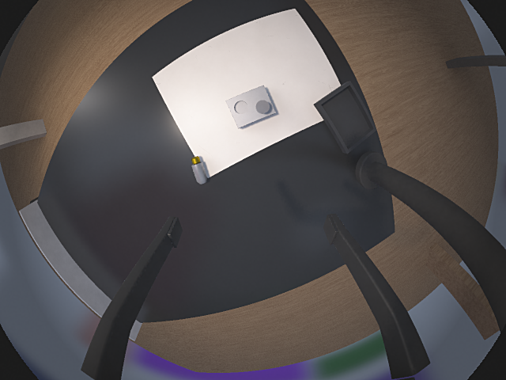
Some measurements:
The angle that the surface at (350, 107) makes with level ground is 0°.
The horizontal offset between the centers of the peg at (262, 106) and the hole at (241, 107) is 3.8 cm.
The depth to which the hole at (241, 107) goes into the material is 0.5 cm.
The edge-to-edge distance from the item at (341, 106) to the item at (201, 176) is 24.9 cm.
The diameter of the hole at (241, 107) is 2.5 cm.
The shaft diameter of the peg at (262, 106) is 2.4 cm.
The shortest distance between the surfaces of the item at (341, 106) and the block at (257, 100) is 8.2 cm.
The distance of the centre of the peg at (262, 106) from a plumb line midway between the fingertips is 10.2 cm.
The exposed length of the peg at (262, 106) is 1.5 cm.
